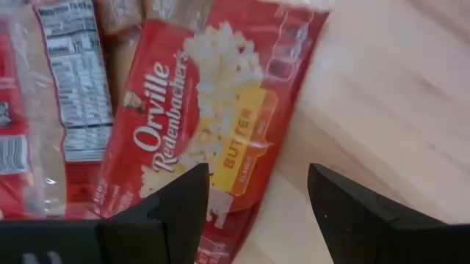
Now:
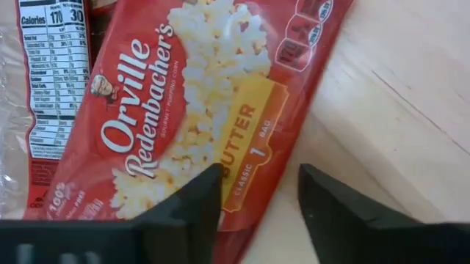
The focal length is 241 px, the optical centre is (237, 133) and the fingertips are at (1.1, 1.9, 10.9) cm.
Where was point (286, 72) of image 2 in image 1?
[275, 83]
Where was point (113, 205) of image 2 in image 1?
[142, 196]
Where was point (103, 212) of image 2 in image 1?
[134, 202]
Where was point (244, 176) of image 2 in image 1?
[246, 166]
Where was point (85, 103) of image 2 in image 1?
[119, 114]
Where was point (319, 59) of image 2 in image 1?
[300, 70]
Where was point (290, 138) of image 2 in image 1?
[281, 132]
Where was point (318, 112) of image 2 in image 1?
[303, 109]
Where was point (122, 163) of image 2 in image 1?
[150, 160]
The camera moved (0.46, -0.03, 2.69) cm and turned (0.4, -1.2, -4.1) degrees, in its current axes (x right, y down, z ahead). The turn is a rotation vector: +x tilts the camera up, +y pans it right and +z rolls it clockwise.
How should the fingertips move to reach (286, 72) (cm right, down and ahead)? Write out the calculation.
Same point in image 1: (275, 83)
Lens distortion: small, but the point shifts too little to triangulate reliably
Depth ~ 9.4 cm
Right of the camera = (x - centre x) * depth / focal length = (286 - 237) * 9.4 / 241 = 1.9 cm
Down from the camera = (y - centre y) * depth / focal length = (72 - 133) * 9.4 / 241 = -2.4 cm
From the fingertips = (right, down, depth) - fingertips = (1.9, -2.4, 9.4) - (1.1, 1.9, 10.9) = (0.8, -4.3, -1.5) cm
Between the fingers? no
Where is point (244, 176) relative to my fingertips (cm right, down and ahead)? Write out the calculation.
Same point in image 1: (246, 166)
Lens distortion: small
Without the rotation = (246, 166) rotated by (-0.4, 1.2, 4.1) degrees = (249, 168)
Parallax in y = 168 - 176 = -8 px, too small to triangulate
Depth ~ 9.9 cm
Right of the camera = (x - centre x) * depth / focal length = (244 - 237) * 9.9 / 241 = 0.3 cm
Down from the camera = (y - centre y) * depth / focal length = (176 - 133) * 9.9 / 241 = 1.8 cm
From the fingertips = (right, down, depth) - fingertips = (0.3, 1.8, 9.9) - (1.1, 1.9, 10.9) = (-0.8, -0.1, -1.0) cm
Between the fingers? yes
